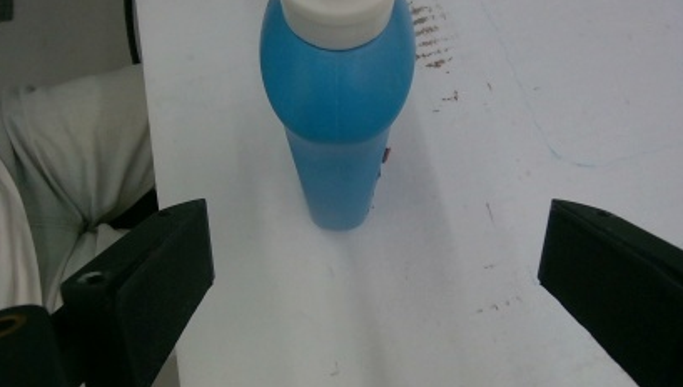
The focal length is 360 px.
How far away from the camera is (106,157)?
1.407ft

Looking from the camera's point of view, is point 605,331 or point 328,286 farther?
point 328,286

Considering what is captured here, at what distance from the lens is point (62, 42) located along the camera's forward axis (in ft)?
3.566

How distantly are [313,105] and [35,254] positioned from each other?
40.5cm

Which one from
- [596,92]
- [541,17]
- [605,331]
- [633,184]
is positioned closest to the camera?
[605,331]

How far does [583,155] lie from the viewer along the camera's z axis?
0.922ft

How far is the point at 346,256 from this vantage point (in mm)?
259

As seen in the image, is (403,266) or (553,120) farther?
(553,120)

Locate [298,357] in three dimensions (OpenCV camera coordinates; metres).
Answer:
(-0.029, 0.109, 0.240)

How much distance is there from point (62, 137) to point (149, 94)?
196 mm

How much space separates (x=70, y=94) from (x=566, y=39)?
0.527 metres

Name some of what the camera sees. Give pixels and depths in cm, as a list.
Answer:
- blue bottle (339, 100): 10.8 cm

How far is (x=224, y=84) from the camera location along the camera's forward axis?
0.973 feet

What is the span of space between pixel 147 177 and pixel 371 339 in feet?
1.224

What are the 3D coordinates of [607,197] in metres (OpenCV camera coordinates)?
(0.200, 0.003, 0.272)

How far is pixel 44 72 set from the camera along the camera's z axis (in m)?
1.060

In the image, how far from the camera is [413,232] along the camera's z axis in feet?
0.865

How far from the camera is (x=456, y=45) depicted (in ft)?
1.011
